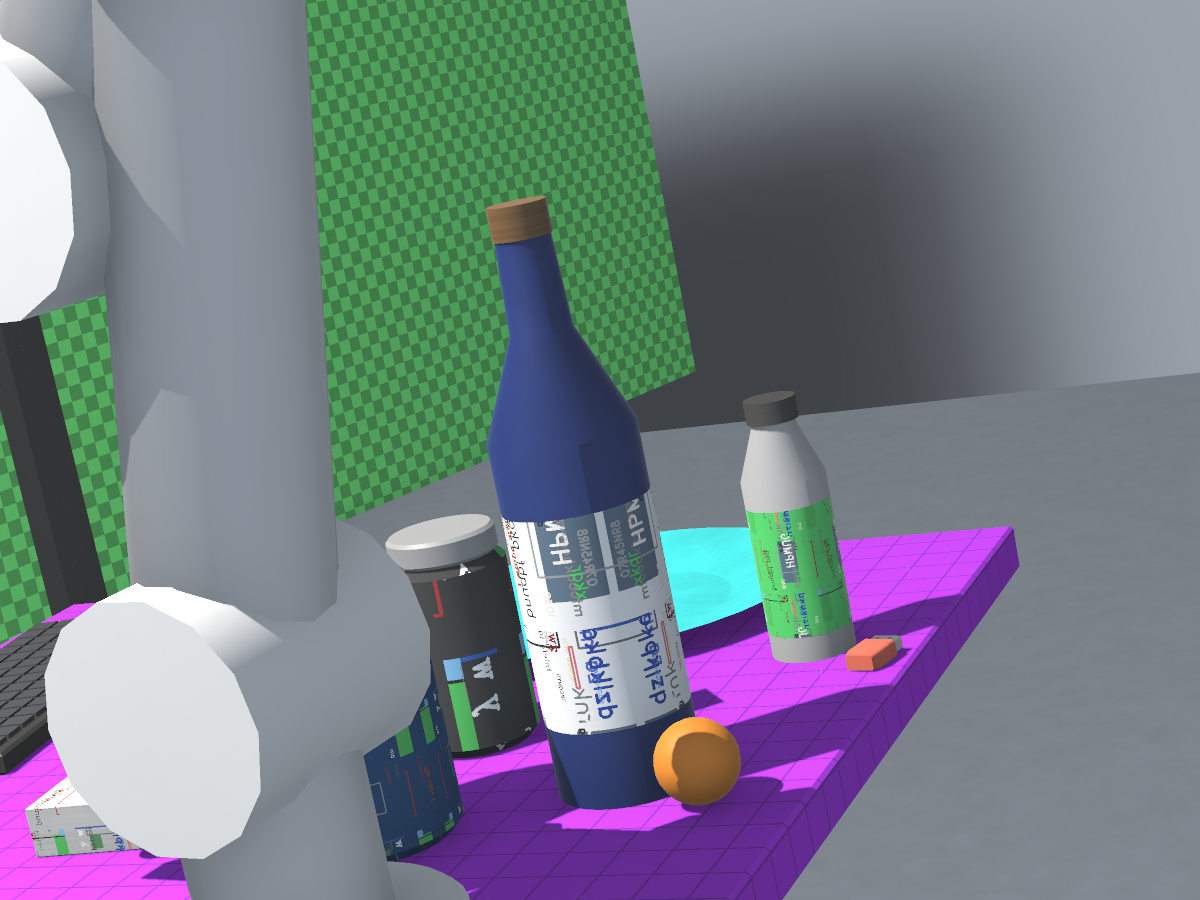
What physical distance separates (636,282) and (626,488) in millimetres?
5801

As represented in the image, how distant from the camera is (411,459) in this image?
619.3 centimetres

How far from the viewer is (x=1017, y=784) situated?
132.24 inches

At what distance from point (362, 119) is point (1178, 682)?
311.9 cm

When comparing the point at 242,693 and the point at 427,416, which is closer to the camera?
the point at 242,693

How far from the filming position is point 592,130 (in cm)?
677.5

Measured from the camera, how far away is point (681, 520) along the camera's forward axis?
530.1 cm

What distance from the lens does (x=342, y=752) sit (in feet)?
3.139

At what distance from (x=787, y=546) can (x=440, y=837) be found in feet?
0.917

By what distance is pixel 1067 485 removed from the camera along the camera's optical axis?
4941 millimetres

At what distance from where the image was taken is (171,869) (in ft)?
3.939

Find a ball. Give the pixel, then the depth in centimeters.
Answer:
[697,761], 112.1 centimeters

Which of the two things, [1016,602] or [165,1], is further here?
[1016,602]

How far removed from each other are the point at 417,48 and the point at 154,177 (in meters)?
5.462

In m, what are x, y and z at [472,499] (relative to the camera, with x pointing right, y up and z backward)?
(-0.324, -0.126, -5.952)

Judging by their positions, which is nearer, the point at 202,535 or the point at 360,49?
the point at 202,535

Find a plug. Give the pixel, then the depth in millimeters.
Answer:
(873, 653), 1291 millimeters

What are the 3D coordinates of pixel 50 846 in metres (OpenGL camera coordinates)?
(-0.295, -0.213, -1.254)

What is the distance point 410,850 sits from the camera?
114.7 cm
